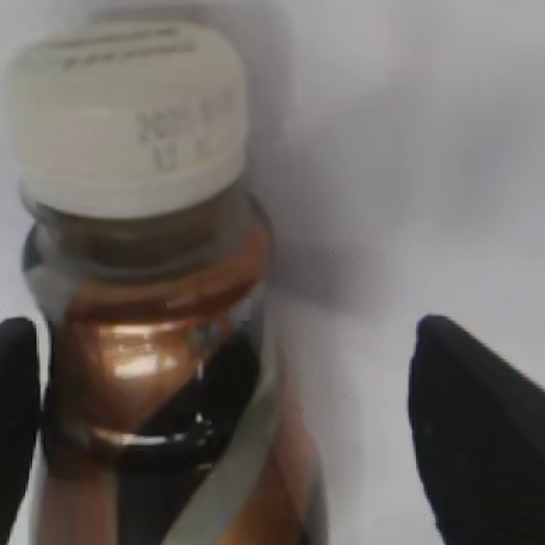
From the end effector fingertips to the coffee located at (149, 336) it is 2.8 centimetres.
